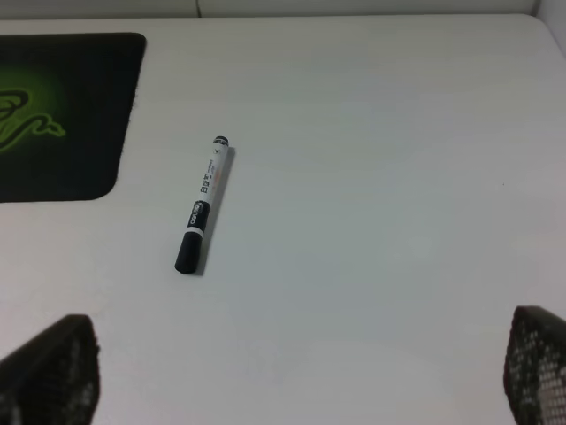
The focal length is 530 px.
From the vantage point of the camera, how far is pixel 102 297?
0.406 m

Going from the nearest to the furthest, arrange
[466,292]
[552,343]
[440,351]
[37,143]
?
[552,343] < [440,351] < [466,292] < [37,143]

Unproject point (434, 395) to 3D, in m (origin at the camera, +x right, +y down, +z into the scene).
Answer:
(0.102, 0.119, 0.357)

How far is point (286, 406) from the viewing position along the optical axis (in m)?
0.354

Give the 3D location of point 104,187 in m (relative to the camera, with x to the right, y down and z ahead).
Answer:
(-0.155, -0.025, 0.471)

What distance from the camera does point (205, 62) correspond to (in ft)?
1.891

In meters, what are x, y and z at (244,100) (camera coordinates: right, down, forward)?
(-0.037, -0.116, 0.539)

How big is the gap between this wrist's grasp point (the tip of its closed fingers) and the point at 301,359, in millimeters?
263

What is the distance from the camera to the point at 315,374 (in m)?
0.367

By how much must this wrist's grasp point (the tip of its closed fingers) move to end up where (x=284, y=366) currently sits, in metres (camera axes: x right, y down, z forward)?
(-0.002, 0.073, 0.251)

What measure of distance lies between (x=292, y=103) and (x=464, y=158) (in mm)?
174

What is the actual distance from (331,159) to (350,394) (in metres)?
0.214

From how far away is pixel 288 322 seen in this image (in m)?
0.390

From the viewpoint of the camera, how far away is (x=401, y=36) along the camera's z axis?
1.967 feet

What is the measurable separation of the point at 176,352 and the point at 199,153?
0.193 metres

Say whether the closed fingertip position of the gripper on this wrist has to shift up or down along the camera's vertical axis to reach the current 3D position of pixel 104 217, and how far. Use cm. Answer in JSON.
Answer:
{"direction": "up", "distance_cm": 2.9}

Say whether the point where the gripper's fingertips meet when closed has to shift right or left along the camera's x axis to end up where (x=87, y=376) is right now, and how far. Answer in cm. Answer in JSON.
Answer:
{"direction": "left", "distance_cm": 4.5}

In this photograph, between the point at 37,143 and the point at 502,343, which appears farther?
the point at 37,143

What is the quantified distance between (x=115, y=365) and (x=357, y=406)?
168 millimetres

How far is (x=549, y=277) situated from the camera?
1.345 feet

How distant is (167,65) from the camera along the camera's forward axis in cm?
57.4

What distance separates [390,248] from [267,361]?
0.135m

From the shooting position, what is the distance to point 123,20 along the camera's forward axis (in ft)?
2.048

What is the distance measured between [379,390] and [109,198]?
27.3 centimetres

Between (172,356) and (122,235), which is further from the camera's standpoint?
(122,235)

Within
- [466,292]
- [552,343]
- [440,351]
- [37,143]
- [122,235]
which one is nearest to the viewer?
[552,343]

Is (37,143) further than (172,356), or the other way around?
(37,143)
